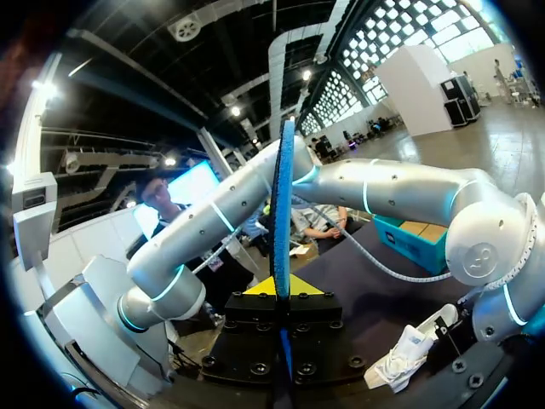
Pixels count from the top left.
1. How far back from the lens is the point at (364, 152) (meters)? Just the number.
6.200
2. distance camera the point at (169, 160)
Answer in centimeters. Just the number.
576.1
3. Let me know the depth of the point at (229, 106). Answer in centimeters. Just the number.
603.5
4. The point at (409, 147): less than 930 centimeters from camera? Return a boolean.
True
